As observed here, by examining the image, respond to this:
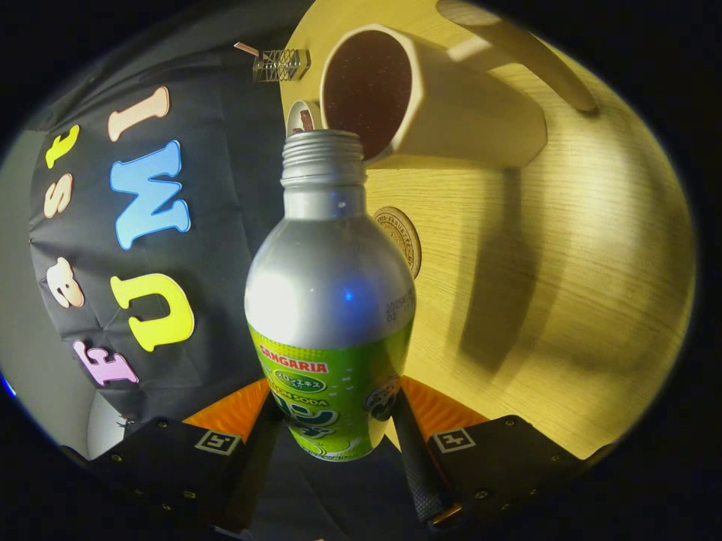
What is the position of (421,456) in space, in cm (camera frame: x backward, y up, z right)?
(-6.2, -7.6, 2.4)

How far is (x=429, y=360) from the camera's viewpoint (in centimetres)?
27.0

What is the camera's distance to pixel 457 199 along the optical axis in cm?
19.4

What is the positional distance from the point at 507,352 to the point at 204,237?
0.749 meters

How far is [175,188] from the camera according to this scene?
0.532 meters

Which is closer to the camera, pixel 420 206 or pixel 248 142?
pixel 420 206

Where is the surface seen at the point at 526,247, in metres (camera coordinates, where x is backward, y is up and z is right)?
(-0.146, 0.020, 0.118)

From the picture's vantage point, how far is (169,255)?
1.894ft

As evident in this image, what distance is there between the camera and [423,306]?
0.862 ft

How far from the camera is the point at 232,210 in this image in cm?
61.8

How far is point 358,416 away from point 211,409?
7.1 centimetres

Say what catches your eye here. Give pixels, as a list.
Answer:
- small wire rack (280,64)

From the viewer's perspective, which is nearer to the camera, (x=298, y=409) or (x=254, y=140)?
(x=298, y=409)

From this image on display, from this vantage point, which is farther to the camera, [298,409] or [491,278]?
[491,278]

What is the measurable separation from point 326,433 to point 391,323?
79mm

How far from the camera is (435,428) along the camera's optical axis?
0.259 feet

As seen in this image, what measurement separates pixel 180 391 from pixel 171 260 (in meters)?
0.623

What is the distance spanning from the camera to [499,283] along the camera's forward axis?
0.570 feet
